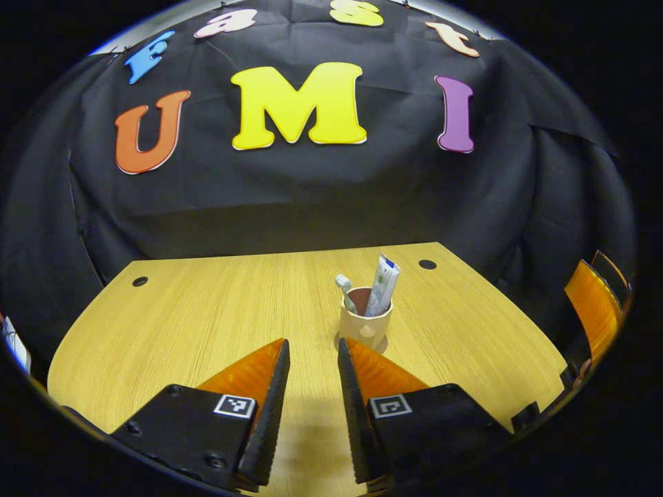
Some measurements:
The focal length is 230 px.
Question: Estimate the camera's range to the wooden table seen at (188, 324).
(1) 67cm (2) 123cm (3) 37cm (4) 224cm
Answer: 3

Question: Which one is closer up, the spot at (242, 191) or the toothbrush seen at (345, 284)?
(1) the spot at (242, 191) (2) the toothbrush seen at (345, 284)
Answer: 2

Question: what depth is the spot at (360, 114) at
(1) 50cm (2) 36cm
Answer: 1

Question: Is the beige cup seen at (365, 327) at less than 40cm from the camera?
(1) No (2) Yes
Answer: 2

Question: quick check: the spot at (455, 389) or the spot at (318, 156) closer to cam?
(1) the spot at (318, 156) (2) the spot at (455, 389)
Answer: 2

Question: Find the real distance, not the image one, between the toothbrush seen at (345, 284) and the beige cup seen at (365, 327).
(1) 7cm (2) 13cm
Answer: 1

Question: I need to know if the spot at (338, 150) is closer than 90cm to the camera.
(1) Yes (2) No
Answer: 1

